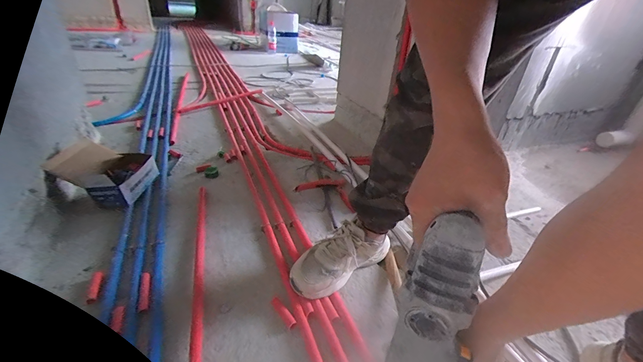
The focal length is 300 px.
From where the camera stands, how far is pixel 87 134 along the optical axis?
1.161m

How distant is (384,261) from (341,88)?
38.63 inches

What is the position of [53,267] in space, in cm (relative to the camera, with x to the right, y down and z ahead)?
(-61.2, 19.7, 67.7)

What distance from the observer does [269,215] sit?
2.860ft

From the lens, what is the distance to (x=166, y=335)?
1.836 feet

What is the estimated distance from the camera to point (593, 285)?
9.87 inches

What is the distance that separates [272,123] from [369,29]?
2.105 ft

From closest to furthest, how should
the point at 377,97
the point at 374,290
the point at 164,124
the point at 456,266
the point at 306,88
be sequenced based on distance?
the point at 456,266, the point at 374,290, the point at 377,97, the point at 164,124, the point at 306,88

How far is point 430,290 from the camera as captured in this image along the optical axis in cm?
26.5

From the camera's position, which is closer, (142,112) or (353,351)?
(353,351)

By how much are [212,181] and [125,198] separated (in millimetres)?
260

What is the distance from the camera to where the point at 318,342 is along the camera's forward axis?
1.818 ft

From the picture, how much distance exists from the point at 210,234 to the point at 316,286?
13.72 inches

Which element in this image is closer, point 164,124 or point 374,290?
point 374,290

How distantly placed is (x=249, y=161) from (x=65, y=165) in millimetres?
546

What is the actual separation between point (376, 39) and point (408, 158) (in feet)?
2.919

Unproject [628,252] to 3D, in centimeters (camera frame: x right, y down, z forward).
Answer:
(23.3, 5.5, 22.5)

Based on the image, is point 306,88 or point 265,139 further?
point 306,88

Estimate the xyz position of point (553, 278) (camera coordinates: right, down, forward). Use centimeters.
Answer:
(21.9, 9.1, 28.0)

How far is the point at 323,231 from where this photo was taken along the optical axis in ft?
2.789

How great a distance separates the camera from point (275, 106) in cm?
178.2

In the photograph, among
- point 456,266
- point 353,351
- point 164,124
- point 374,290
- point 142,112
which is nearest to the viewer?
point 456,266

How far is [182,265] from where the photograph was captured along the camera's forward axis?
0.710 m
